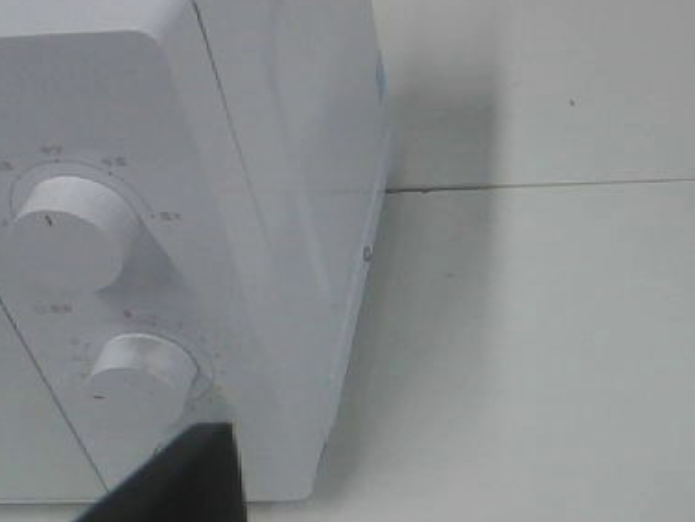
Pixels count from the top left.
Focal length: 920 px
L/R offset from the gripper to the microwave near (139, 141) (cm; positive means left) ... +9.5
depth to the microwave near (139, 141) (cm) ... 27.0
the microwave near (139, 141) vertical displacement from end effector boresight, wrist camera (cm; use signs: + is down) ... -0.2
